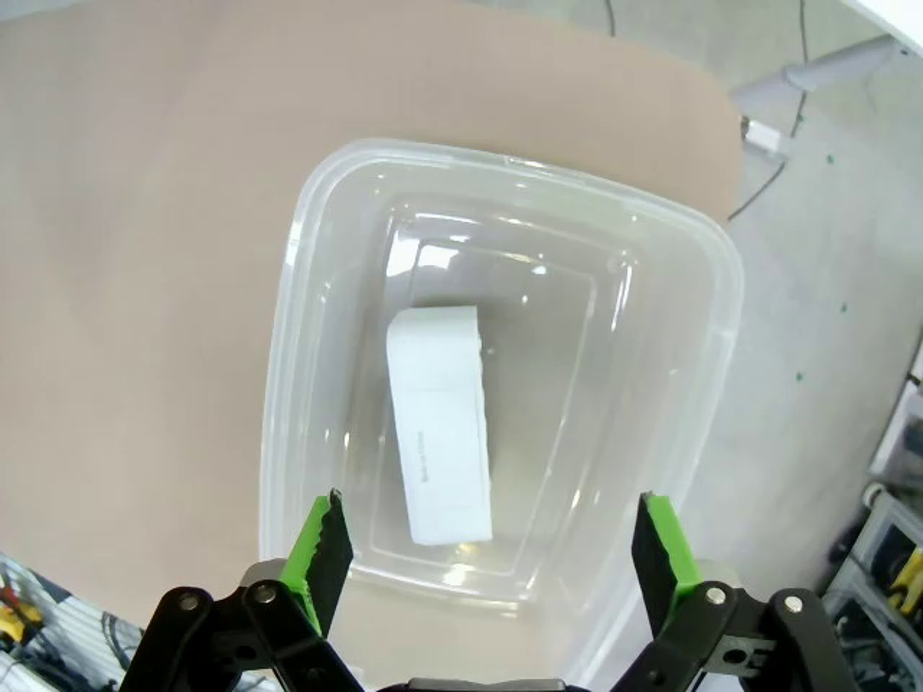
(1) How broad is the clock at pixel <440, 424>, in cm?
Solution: Looks like 4.7 centimeters.
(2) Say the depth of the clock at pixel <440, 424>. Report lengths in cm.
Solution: 27.4 centimeters from the camera.
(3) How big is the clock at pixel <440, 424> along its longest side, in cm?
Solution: My estimate is 13.9 centimeters.
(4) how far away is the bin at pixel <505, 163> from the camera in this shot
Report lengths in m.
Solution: Depth: 0.205 meters.
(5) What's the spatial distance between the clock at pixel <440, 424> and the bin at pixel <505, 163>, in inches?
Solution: That's roughly 5.4 inches.
